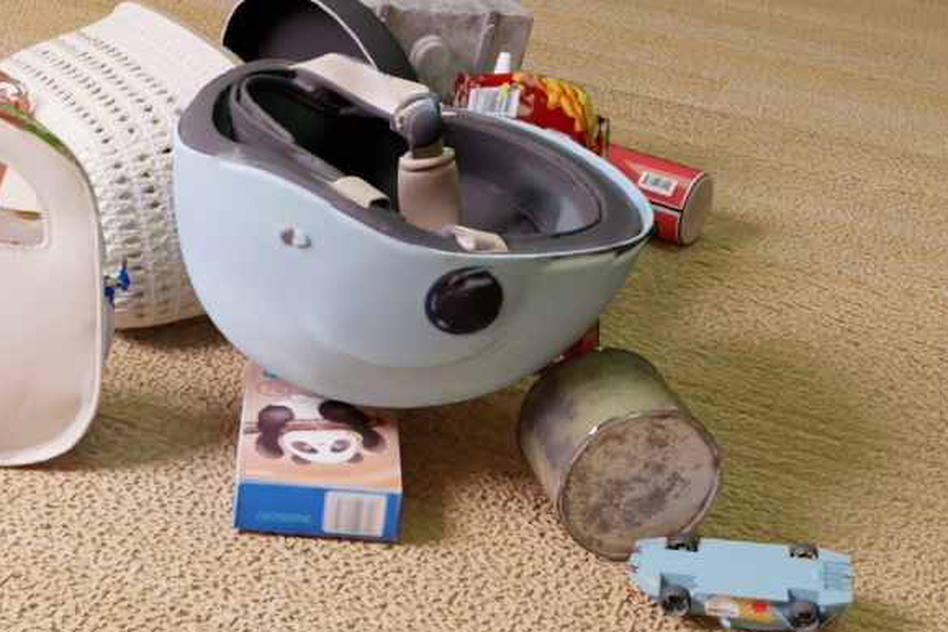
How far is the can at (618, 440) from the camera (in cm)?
80.4
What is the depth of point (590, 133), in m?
0.979
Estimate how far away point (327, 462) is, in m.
0.822
